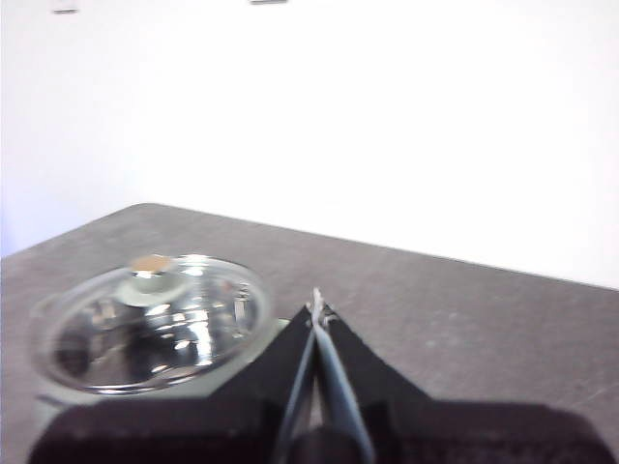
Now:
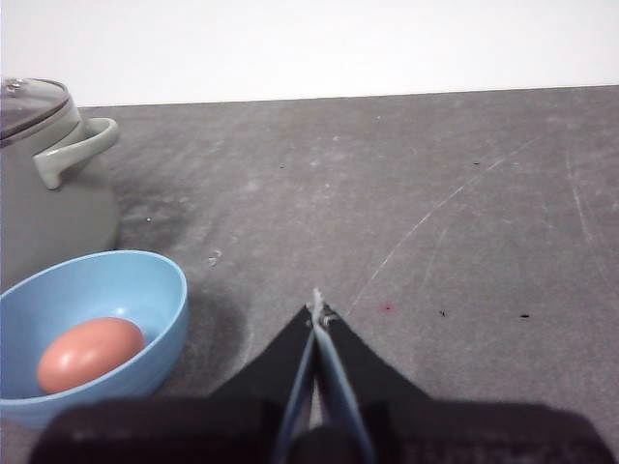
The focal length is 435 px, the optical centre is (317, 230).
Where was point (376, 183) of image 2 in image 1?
[486, 384]
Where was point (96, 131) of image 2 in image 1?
hidden
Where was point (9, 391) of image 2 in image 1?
out of view
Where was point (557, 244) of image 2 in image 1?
out of view
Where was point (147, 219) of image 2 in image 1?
hidden
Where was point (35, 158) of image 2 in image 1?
hidden
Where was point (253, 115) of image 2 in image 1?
[384, 264]
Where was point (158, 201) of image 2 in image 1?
hidden
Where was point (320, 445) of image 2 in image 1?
on the gripper
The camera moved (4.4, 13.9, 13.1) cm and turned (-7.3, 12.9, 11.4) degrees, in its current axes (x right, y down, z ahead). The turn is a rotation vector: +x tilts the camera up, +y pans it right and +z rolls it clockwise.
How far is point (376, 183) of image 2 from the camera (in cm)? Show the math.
Same point in image 1: (486, 384)
Lens distortion: small
Corrected for the turn = (486, 384) rotated by (7.3, -12.9, -11.4) degrees = (397, 293)
Shift in y = 293 - 183 = 110 px
Pixels from centre = 293 - 230 = 63 px
Depth = (focal length * move down - pixels from centre * move ahead) / shift = (435 * 13.9 - 63 * 13.1) / 110 = (6046.5 - 825.3) / 110 = 5221.2 / 110 = 47.5 cm
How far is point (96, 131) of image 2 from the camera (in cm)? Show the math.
Same point in image 1: hidden, so can't triangulate
Depth: about 33.5 cm
